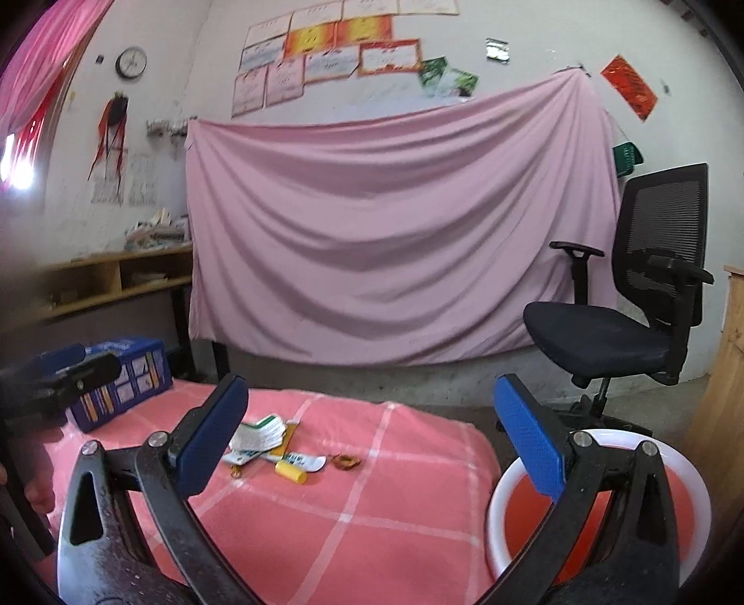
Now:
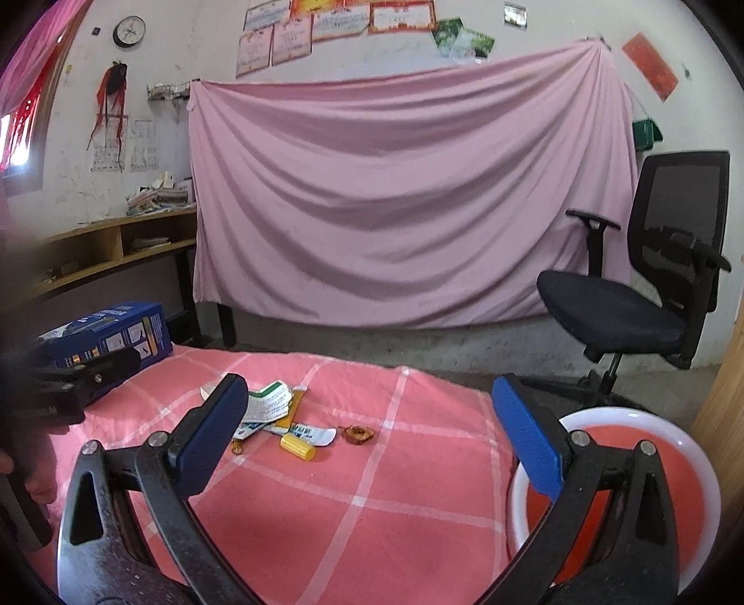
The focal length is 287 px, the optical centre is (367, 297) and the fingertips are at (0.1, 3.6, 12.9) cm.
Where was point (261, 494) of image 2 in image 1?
[257, 512]
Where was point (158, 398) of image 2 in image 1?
[160, 425]
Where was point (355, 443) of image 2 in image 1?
[343, 469]
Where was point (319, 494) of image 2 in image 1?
[309, 512]
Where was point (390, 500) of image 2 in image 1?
[374, 517]
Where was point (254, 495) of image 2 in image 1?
[250, 513]
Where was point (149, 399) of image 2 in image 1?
[151, 426]
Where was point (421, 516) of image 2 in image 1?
[402, 531]
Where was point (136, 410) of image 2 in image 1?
[138, 435]
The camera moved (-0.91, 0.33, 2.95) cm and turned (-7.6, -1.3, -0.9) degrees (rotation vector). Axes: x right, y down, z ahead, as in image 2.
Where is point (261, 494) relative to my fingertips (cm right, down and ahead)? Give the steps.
Match in image 1: (257, 512)
Lens distortion: too large to triangulate
Depth by eye ~ 15.5 cm
Right of the camera ~ -7.4 cm
Down from the camera ~ 13.8 cm
Offset = (right, down, depth) - fingertips = (-7.4, 13.8, 15.5) - (0.1, 3.6, 12.9) = (-7.5, 10.2, 2.6) cm
Is that point where the fingertips would close? no
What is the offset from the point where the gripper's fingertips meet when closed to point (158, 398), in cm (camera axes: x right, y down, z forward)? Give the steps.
Match in image 1: (160, 425)
Lens distortion: too large to triangulate
Depth by eye ~ 23.3 cm
Right of the camera ~ -22.5 cm
Down from the camera ~ 10.9 cm
Offset = (right, down, depth) - fingertips = (-22.5, 10.9, 23.3) - (0.1, 3.6, 12.9) = (-22.6, 7.3, 10.4) cm
Is that point where the fingertips would close? no
